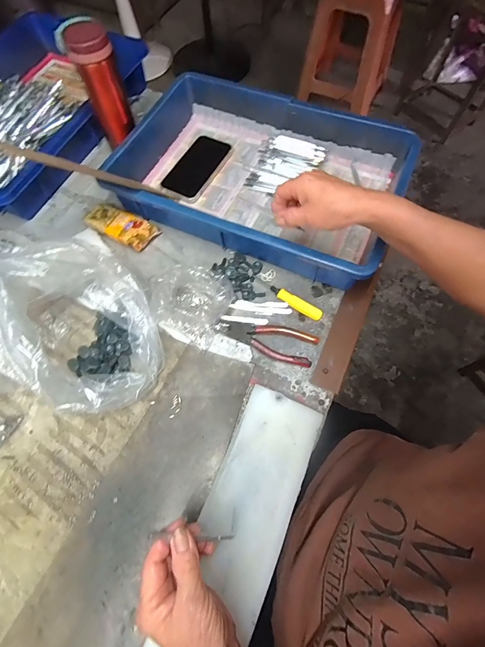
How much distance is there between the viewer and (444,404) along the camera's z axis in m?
0.974

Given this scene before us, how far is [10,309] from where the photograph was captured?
1.144ft

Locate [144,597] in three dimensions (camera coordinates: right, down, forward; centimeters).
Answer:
(-7.8, 21.8, 24.9)

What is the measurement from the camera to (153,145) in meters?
0.555

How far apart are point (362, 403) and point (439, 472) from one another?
2.616ft

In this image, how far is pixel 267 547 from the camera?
0.329 m

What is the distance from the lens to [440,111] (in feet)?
4.842

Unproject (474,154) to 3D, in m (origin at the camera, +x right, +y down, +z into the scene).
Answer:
(1.106, -0.806, 1.493)

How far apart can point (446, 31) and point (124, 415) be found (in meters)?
2.114

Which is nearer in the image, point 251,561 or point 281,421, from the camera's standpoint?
point 251,561

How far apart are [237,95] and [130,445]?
1.924ft

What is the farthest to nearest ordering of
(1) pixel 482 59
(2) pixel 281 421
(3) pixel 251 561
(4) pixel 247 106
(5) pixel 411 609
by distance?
(1) pixel 482 59 → (4) pixel 247 106 → (2) pixel 281 421 → (3) pixel 251 561 → (5) pixel 411 609

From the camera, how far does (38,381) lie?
13.66 inches

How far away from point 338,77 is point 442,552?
211.9cm

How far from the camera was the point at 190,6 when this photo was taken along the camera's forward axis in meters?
1.610

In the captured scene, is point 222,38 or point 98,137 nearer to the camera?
point 98,137

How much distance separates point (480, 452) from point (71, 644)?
1.380 ft

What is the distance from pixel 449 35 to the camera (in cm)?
146.6

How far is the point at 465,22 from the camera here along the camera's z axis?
4.673 ft

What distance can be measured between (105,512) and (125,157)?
503 mm

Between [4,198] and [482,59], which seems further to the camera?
[482,59]

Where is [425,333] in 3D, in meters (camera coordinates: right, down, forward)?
(0.629, 0.033, 1.078)

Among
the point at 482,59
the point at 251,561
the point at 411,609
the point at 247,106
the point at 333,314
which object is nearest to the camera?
the point at 411,609
